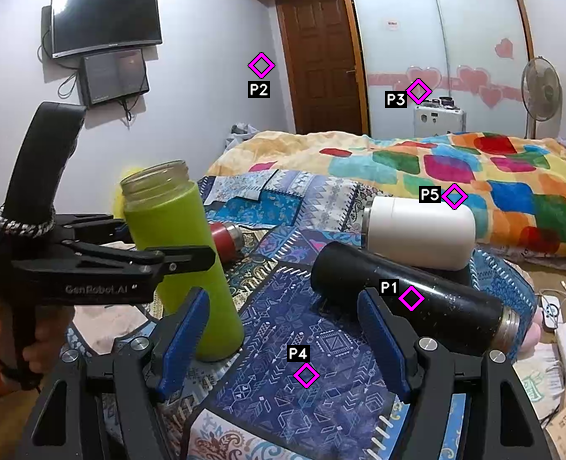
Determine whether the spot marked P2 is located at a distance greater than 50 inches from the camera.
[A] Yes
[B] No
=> [A]
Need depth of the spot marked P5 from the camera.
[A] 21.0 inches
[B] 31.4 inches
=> [A]
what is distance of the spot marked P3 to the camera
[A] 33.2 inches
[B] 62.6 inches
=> [B]
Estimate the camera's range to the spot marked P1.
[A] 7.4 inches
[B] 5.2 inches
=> [A]
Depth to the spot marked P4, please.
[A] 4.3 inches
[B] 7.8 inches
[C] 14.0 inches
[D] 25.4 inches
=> [B]
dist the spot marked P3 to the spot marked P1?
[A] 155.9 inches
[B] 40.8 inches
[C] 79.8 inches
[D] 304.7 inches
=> [C]
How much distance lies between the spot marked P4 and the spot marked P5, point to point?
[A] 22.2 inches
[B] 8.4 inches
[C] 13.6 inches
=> [A]
